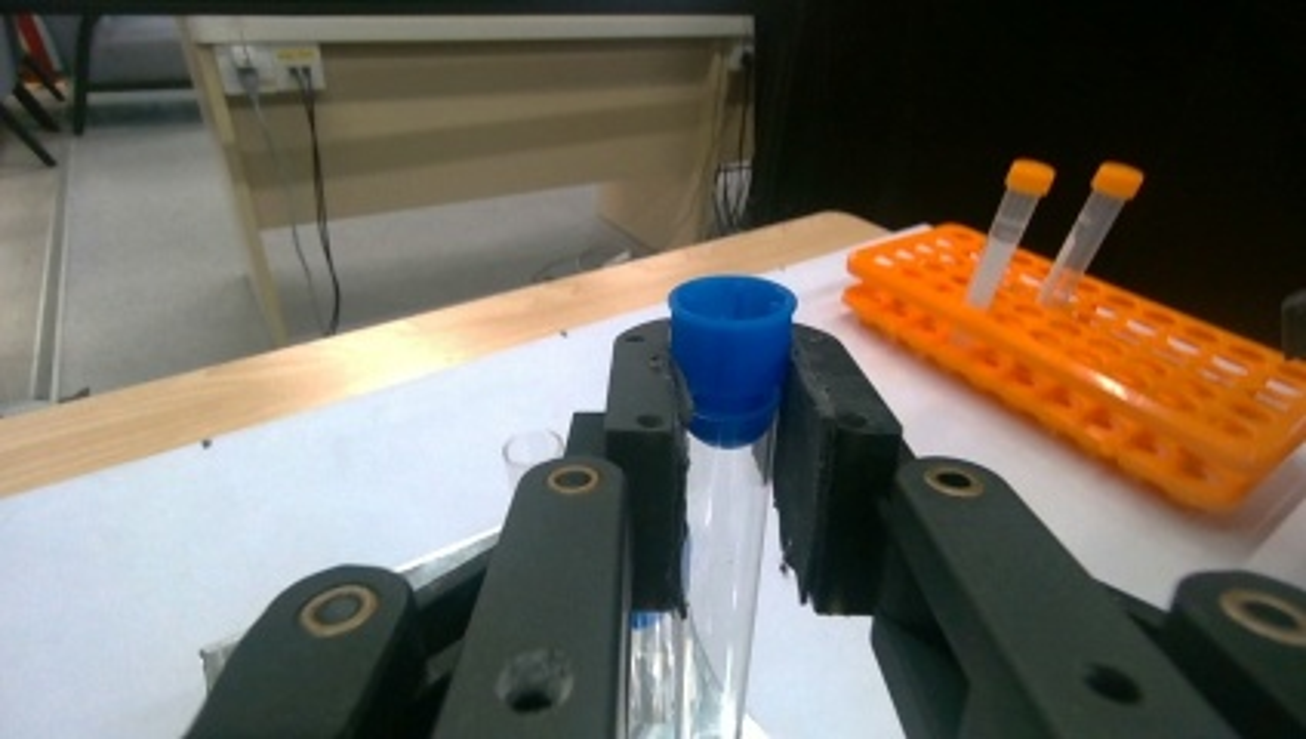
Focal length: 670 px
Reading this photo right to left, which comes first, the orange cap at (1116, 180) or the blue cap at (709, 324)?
The orange cap

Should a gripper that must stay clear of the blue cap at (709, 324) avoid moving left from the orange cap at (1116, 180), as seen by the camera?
Yes

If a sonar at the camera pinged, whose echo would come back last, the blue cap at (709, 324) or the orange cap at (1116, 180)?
The orange cap

